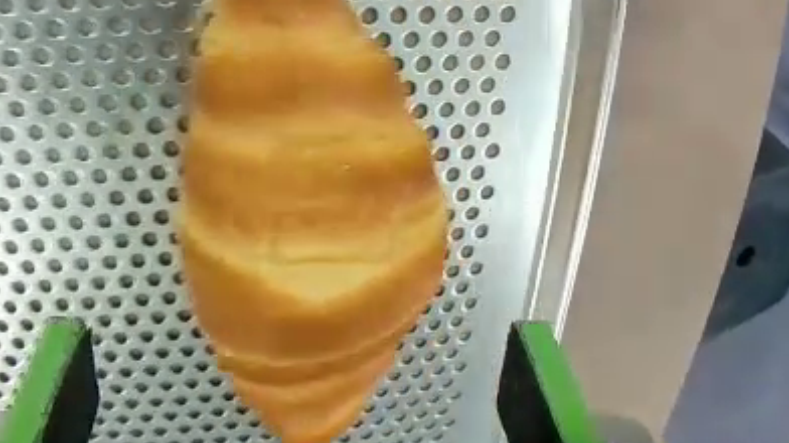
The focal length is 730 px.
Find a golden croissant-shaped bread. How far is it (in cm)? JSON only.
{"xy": [312, 204], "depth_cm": 15.7}
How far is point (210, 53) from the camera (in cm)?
16.1
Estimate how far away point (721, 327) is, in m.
0.94
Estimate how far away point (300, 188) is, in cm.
15.6
